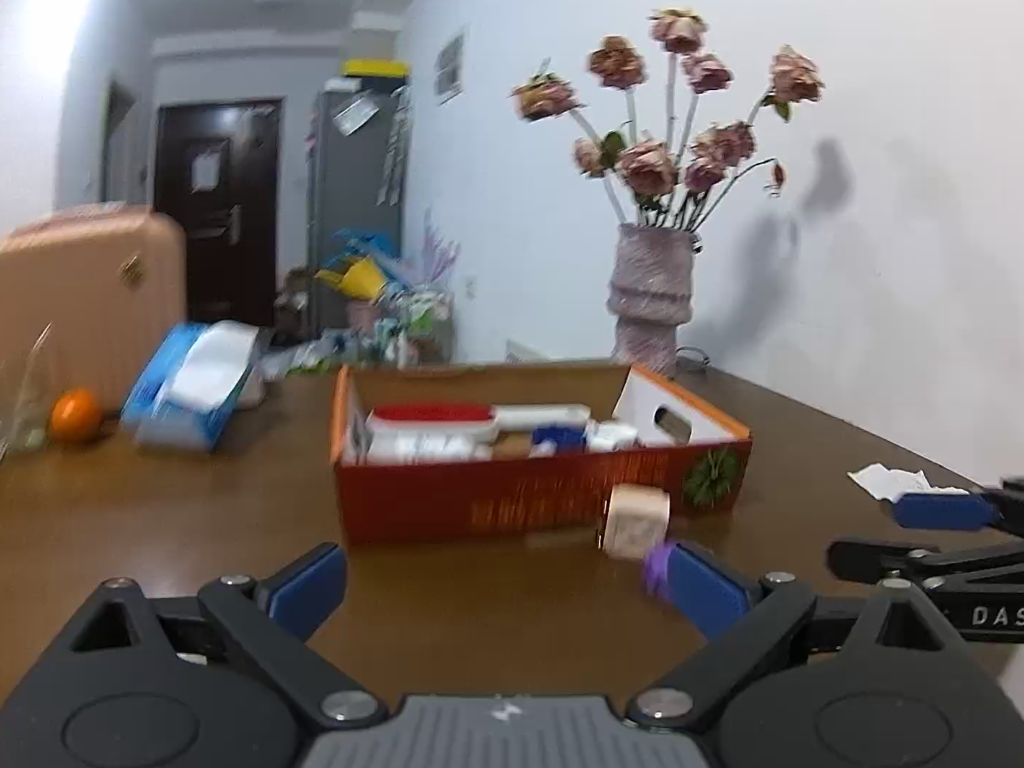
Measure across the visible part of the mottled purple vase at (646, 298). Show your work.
True size ≈ 12.7 cm
Edge pixels: (609, 294), (690, 304)
Apparent size = sqrt((690 - 609)^2 + (304 - 294)^2) = 82 px
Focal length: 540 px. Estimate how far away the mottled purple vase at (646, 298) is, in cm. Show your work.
Depth = focal length * true size / apparent size = 540 * 12.7 / 82 = 83.6 cm
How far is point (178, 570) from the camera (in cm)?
30.7
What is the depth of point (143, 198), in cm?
354.0
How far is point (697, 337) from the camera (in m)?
1.004
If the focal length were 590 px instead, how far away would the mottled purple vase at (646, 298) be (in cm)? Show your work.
Depth = focal length * true size / apparent size = 590 * 12.7 / 82 = 91.4 cm
